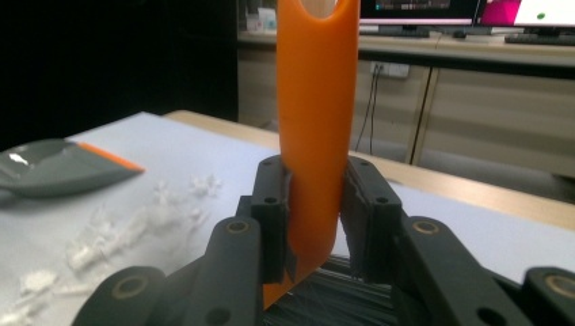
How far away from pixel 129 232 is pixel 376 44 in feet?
3.66

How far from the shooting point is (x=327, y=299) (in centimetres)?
24.6

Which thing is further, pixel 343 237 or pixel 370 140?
pixel 370 140

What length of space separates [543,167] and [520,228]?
1217 mm

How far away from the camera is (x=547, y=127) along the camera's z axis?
45.99 inches

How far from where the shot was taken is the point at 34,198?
1.216 feet

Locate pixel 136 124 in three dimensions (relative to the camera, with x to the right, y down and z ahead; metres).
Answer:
(-0.311, -0.078, 0.606)

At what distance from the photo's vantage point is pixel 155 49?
46.73 inches

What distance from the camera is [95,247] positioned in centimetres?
28.7

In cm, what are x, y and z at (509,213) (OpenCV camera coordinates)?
(28.3, 6.6, 37.2)

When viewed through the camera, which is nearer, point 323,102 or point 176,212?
point 323,102

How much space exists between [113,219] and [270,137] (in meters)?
0.32

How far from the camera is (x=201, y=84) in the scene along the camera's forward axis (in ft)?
4.38

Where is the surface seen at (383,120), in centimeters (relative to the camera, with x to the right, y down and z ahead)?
(48.3, -21.1, 148.0)

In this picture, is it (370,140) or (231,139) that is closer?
(231,139)

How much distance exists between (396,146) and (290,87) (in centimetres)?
155.3

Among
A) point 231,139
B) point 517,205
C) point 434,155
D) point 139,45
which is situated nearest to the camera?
point 517,205

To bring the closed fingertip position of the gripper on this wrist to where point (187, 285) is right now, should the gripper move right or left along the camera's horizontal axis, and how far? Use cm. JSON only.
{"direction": "left", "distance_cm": 3.0}

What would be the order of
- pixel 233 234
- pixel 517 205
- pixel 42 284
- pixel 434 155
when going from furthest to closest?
pixel 434 155, pixel 517 205, pixel 42 284, pixel 233 234

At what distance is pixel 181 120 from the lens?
26.80 inches

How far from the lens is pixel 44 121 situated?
3.083 ft

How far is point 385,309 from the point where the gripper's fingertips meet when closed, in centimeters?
18.3

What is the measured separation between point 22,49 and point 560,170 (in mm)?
1959

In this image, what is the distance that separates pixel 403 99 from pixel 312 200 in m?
1.45

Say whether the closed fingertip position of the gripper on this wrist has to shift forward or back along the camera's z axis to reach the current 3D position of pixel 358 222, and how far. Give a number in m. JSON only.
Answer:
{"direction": "back", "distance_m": 0.031}

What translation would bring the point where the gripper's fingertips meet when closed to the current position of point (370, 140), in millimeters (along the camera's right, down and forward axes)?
(428, -120, 1422)

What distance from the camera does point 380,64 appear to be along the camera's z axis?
136.6 centimetres
